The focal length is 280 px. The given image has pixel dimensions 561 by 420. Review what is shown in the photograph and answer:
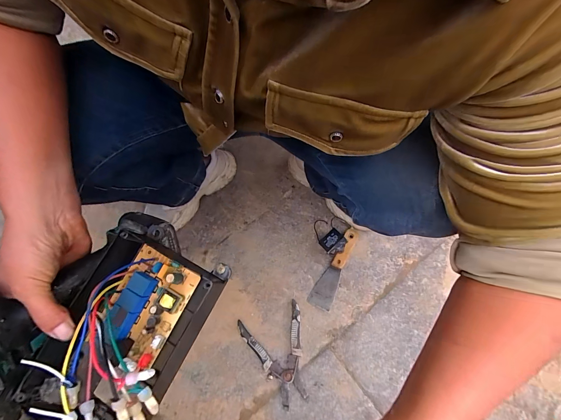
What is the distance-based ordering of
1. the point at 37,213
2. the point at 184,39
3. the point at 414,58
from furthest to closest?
the point at 37,213 → the point at 184,39 → the point at 414,58

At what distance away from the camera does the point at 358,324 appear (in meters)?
0.54

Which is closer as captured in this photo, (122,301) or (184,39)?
(184,39)

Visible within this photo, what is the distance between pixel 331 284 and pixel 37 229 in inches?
18.80

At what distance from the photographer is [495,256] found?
232 mm

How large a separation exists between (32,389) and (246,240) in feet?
1.39

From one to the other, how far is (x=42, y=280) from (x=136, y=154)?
215mm

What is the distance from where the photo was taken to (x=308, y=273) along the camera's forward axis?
594 mm

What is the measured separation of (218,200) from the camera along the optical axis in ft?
2.25

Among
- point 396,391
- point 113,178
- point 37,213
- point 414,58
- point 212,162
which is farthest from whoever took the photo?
point 212,162

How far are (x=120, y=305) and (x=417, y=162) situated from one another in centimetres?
30.1

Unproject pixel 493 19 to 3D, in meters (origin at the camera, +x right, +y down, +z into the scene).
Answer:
(0.101, -0.090, 0.134)

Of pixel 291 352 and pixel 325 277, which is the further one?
pixel 325 277

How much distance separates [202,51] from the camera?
210 millimetres

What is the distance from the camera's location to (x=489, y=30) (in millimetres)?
137

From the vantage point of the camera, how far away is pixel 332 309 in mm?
559

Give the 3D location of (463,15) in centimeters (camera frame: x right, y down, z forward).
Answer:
(9.0, -9.6, 14.0)

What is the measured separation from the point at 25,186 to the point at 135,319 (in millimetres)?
147

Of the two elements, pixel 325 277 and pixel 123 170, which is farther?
pixel 325 277

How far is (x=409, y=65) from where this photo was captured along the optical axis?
16.5 cm

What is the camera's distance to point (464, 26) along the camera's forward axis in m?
0.14

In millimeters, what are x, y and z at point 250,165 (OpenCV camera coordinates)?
(-81, -119, 755)
